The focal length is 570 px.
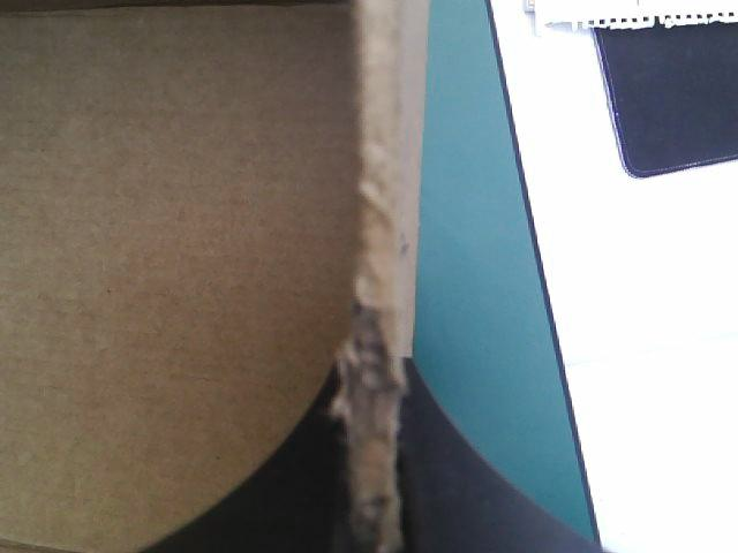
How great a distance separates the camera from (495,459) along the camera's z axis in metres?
0.245

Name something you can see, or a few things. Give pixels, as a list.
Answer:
- dark mat (676,97)

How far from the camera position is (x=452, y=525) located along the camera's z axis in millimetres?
65

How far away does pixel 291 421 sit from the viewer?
0.167 meters

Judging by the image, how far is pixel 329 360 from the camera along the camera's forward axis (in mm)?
162

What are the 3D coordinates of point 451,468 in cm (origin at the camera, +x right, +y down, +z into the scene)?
(1.2, 3.0, 7.9)

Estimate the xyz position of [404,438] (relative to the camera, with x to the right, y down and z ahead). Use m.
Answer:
(0.006, 0.029, 0.087)

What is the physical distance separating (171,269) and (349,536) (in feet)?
0.397

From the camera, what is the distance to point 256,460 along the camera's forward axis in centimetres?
17.1

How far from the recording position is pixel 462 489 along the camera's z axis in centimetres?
7.3

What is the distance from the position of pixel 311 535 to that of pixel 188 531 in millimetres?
13

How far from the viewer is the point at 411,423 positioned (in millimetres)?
91

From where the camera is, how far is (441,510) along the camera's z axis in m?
0.068

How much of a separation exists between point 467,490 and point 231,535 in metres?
0.030
